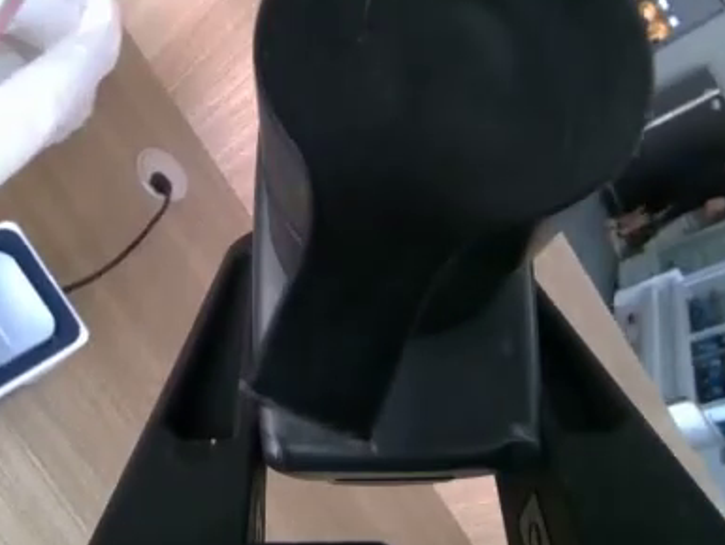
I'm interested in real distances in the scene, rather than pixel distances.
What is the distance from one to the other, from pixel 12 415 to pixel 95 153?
0.247 meters

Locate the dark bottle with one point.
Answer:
(443, 189)

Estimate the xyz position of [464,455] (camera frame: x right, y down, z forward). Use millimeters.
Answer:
(12, 22, 76)

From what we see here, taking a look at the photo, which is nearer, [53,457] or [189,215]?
[53,457]

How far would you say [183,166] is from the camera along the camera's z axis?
0.613m

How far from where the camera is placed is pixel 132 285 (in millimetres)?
507

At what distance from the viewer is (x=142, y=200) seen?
553mm

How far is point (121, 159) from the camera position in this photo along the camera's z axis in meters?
0.553

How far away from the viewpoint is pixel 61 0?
1.532ft

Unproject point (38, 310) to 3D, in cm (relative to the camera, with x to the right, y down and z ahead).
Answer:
(-20.2, 2.3, 36.7)

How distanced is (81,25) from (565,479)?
19.20 inches

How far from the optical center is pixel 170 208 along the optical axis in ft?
1.888

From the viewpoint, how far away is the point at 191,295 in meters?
0.554

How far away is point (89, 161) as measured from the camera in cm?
52.2

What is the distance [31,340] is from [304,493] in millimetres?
300

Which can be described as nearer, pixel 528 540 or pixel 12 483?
pixel 528 540

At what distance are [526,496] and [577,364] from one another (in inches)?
0.81
